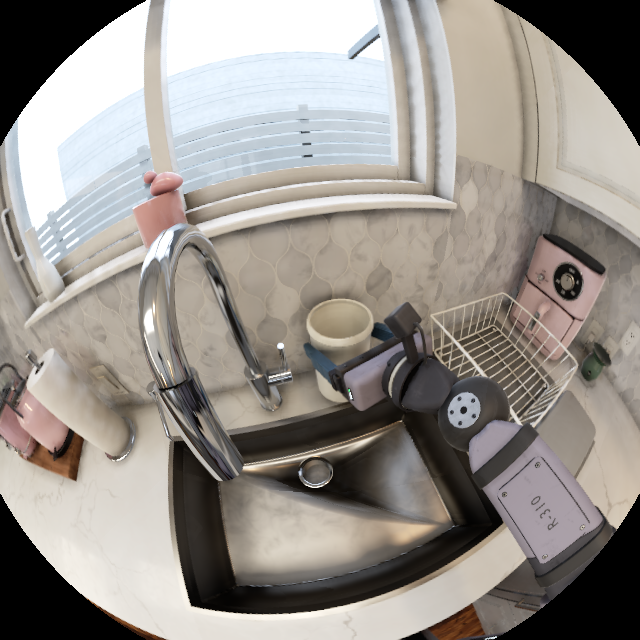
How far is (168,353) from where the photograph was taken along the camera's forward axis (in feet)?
0.32

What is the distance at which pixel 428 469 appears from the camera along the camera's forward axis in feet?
1.55

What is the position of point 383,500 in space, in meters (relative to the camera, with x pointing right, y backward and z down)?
(0.171, -0.432, 0.485)

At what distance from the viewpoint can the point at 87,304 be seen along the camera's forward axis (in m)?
0.25

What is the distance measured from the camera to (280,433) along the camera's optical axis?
444 millimetres

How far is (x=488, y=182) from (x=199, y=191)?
609 millimetres

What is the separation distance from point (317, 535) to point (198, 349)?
21.71 inches

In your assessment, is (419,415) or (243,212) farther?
(419,415)

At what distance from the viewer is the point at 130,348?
1.122ft

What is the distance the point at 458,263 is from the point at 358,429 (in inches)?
20.13

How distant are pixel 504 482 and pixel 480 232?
1.724 ft

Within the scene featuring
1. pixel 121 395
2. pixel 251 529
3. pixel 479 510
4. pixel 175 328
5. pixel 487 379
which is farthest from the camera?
pixel 121 395

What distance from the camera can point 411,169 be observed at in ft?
1.27

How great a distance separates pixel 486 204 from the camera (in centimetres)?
35.7

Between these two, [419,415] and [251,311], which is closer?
[251,311]

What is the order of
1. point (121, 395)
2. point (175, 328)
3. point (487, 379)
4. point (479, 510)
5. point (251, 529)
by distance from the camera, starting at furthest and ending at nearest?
1. point (121, 395)
2. point (251, 529)
3. point (479, 510)
4. point (487, 379)
5. point (175, 328)

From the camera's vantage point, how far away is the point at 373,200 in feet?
0.99

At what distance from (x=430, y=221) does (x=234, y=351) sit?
47.2 centimetres

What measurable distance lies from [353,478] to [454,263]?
24.39 inches

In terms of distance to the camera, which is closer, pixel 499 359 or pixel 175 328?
pixel 175 328

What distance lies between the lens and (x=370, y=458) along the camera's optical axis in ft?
1.76

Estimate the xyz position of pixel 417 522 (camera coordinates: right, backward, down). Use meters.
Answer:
(0.258, -0.361, 0.535)

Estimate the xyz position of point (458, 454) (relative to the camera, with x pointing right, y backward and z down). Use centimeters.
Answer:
(29.7, -34.2, 28.8)
